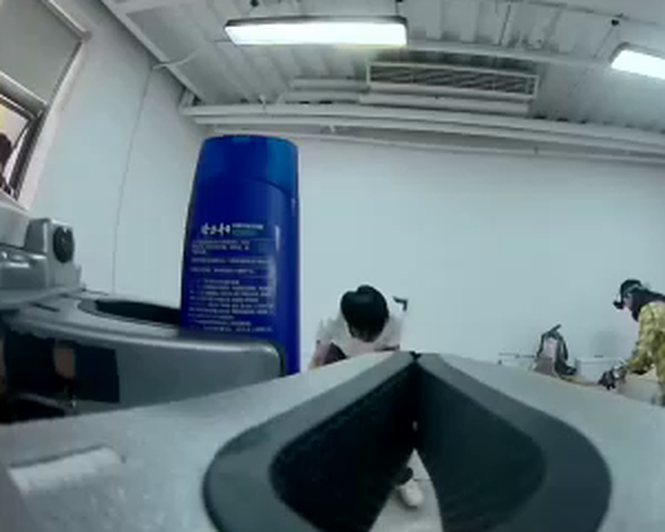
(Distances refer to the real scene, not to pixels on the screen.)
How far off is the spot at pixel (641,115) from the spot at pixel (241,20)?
11.1 ft.
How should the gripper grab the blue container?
Gently, around the sides, keeping it upright.
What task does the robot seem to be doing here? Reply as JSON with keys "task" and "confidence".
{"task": "handling or picking up a blue bottle", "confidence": "low"}
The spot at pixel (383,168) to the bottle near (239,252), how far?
9.5 ft.
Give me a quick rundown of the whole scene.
A wide-angle wrist view shows grey and black gripper parts in the foreground with a blue bottle standing just behind them. Behind that is a white-walled room with ceiling lights and exposed pipes. One person with dark hair is bent forward near the middle, and another in a yellow patterned top is at the right edge.
